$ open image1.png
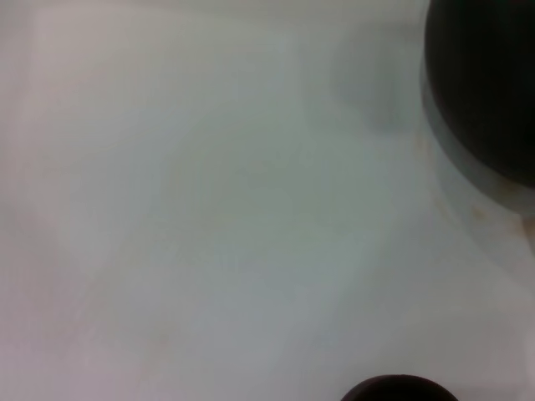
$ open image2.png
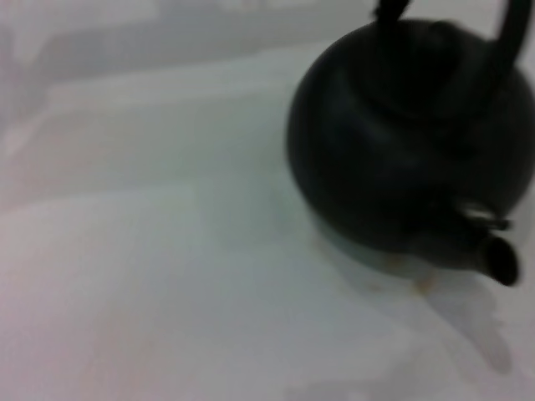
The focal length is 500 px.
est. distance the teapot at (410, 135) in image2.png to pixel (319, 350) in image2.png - 11.4 cm
